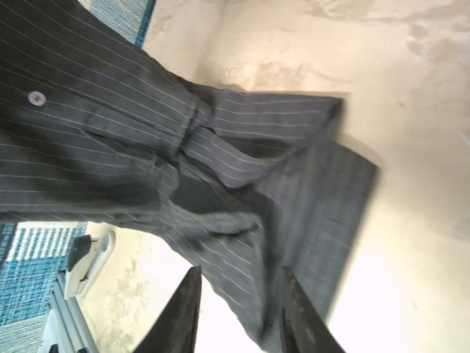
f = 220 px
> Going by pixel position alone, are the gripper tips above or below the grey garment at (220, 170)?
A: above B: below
B
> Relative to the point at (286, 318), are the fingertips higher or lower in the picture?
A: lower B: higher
B
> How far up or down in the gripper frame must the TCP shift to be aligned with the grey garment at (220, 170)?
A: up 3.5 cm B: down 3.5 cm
B
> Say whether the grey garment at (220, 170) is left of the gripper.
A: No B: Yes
B
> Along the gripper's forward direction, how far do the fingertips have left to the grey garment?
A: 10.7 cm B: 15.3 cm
B
